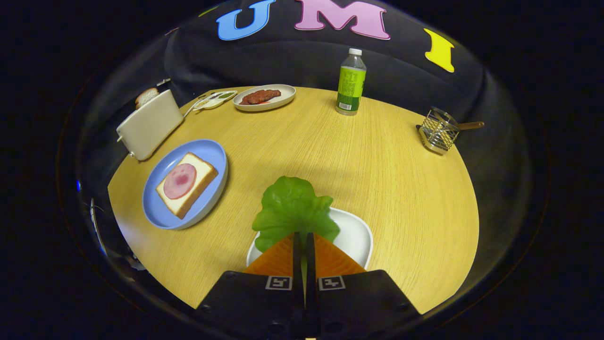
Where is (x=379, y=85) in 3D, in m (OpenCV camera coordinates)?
(0.285, -0.406, 0.456)

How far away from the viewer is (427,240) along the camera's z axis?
163 millimetres

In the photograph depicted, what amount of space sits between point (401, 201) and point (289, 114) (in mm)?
352

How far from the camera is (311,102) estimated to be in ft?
1.403

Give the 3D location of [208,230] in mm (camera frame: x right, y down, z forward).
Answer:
(-144, 92, 183)

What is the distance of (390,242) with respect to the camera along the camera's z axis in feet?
0.561

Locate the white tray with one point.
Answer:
[354, 236]

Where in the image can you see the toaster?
[148, 123]

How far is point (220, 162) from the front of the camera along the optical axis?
9.47 inches

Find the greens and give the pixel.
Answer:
(292,210)

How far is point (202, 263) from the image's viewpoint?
148 mm

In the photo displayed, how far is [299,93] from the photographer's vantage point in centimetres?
47.6

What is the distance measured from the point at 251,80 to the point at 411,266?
89.1cm

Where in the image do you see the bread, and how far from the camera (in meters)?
[200, 185], 0.198 meters

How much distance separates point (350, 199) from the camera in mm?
221

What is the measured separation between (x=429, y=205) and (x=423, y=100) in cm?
55.5

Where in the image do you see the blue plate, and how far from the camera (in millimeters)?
[214,156], 250 millimeters

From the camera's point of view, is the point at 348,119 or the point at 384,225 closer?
the point at 384,225

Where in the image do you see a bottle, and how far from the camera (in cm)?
(351, 82), 28.7 cm

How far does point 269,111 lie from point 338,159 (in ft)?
0.873

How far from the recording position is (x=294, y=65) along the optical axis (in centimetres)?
46.8

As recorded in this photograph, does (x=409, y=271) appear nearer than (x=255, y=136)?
Yes

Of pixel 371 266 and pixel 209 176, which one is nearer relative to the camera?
pixel 371 266
